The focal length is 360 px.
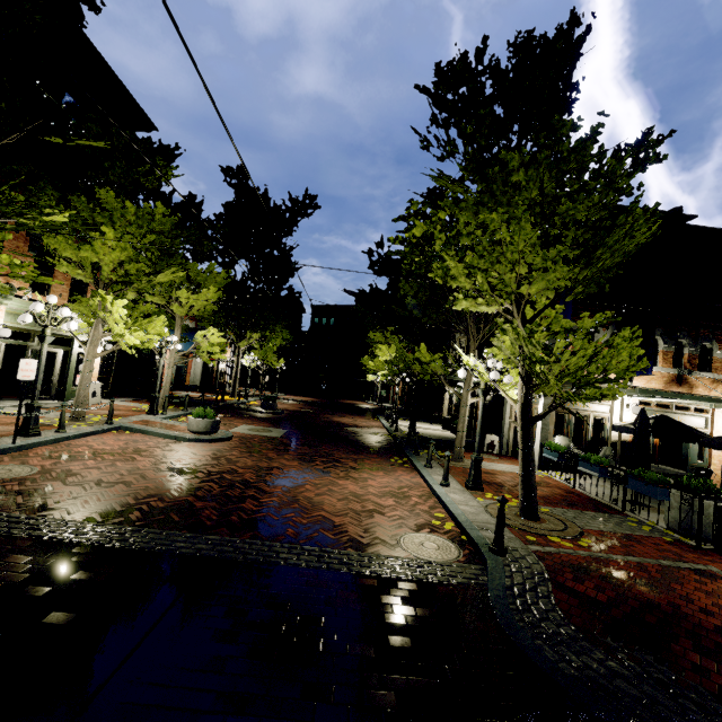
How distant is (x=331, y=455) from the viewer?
12156mm

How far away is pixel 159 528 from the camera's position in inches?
214

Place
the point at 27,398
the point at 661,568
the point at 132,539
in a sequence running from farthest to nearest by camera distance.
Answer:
1. the point at 27,398
2. the point at 661,568
3. the point at 132,539

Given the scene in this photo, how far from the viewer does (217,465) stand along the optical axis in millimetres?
9242

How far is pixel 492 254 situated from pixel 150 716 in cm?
742

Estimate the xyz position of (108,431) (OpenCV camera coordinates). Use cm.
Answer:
(-804, 225, 1151)

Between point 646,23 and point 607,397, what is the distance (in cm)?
12067

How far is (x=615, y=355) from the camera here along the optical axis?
6.16 m

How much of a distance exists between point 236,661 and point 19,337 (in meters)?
20.3

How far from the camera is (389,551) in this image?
5.62m

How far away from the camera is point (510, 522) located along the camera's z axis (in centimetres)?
714

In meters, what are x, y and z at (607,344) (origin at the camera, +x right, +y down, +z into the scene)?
(5.02, -0.33, 7.35)

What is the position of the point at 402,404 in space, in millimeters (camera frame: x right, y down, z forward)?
(5037, 5313, 44156)

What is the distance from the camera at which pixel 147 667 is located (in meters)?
2.97

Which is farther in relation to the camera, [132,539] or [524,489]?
[524,489]

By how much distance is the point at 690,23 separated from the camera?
250 ft

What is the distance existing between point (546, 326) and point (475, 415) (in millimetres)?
12657

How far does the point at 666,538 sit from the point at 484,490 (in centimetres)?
367

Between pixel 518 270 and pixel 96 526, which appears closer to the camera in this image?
pixel 96 526

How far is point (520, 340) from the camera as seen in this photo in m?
6.11

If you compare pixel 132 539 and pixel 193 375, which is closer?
pixel 132 539

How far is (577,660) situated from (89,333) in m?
15.6

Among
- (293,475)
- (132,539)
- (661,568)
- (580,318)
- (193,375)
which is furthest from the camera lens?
(193,375)
